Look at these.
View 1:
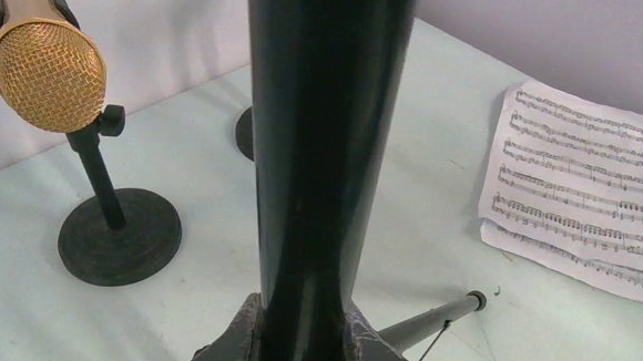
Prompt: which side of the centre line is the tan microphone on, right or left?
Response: left

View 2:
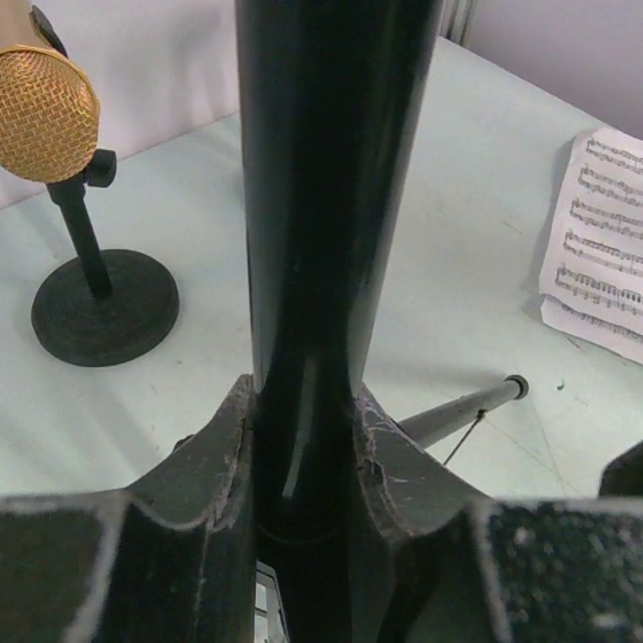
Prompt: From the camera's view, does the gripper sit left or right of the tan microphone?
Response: right

